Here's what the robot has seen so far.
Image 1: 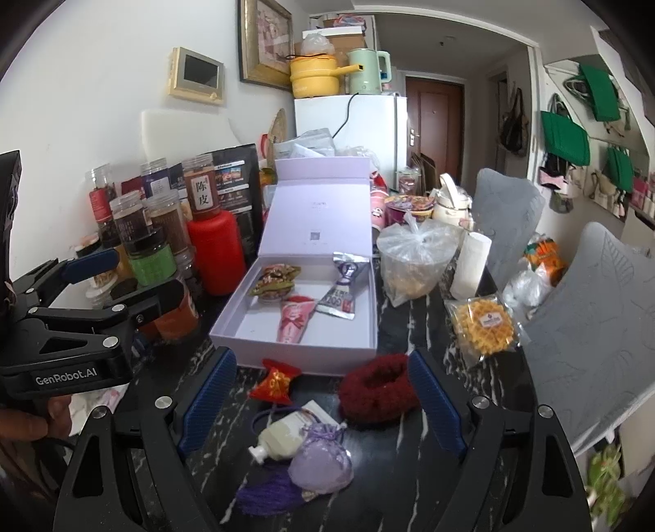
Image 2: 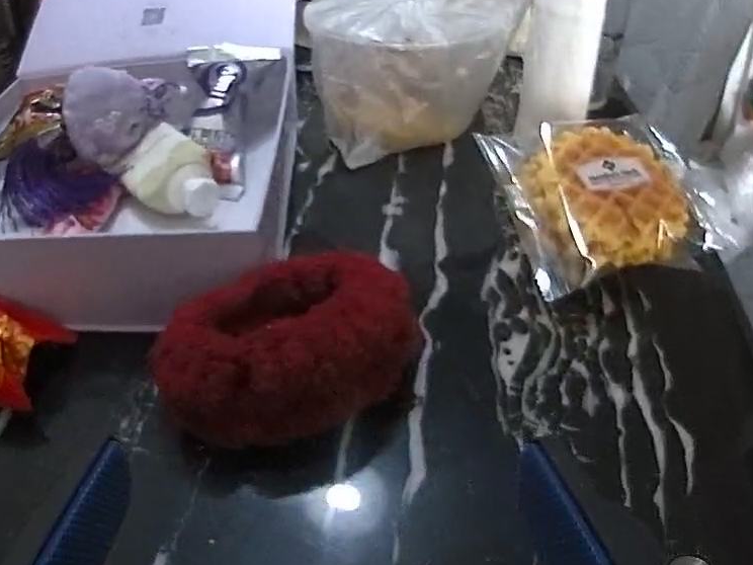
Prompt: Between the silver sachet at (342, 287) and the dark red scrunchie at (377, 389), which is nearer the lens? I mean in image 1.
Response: the dark red scrunchie

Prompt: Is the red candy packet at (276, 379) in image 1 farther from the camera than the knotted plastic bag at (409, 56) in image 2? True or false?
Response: false

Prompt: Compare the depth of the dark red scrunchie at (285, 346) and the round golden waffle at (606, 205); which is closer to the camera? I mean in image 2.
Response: the dark red scrunchie

